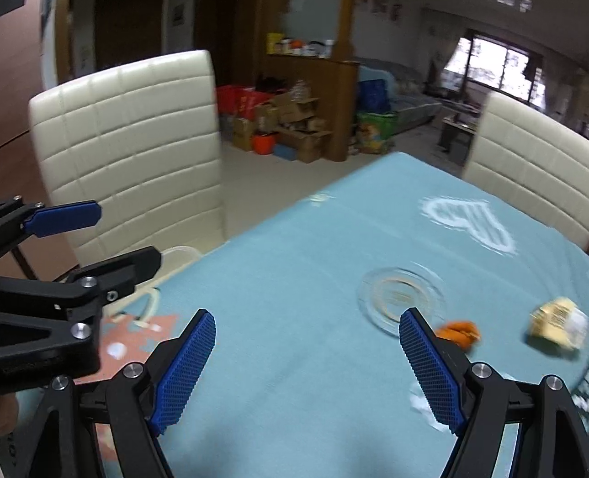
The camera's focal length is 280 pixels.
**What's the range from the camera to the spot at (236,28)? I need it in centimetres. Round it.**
It's roughly 215 centimetres from the lens.

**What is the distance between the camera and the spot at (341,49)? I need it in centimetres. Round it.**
It's about 183 centimetres away.

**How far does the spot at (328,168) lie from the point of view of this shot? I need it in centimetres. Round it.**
Approximately 222 centimetres.

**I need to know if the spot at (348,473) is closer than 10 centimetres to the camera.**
no

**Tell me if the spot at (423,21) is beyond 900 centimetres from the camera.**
no

